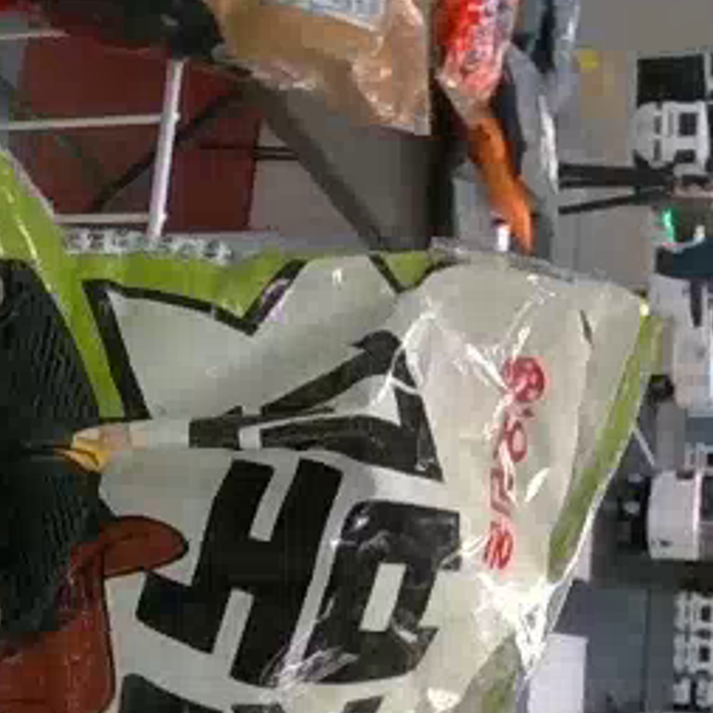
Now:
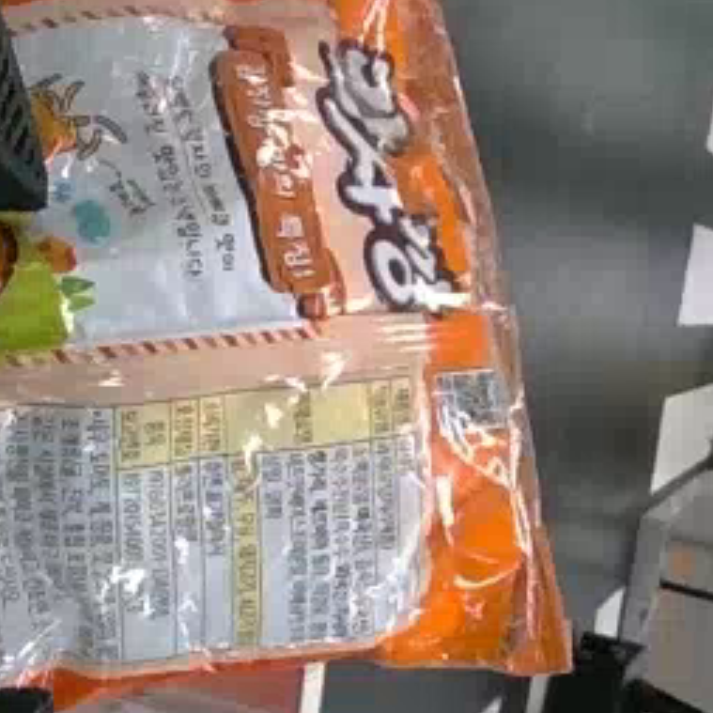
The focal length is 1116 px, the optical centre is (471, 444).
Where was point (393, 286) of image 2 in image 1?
out of view
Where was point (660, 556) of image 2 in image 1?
out of view
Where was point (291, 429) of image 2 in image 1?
out of view
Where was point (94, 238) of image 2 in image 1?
out of view
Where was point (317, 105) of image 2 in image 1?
out of view
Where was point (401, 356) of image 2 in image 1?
out of view
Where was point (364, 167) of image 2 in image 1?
out of view
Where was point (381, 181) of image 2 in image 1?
out of view
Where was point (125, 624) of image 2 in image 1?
out of view
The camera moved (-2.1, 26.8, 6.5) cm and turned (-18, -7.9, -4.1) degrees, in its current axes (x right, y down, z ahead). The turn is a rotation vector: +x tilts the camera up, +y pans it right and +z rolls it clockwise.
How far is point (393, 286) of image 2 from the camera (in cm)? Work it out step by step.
Match in image 1: out of view, so can't triangulate
Depth ~ 22.2 cm
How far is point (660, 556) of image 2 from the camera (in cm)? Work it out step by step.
Match in image 1: out of view, so can't triangulate
Depth ~ 545.6 cm
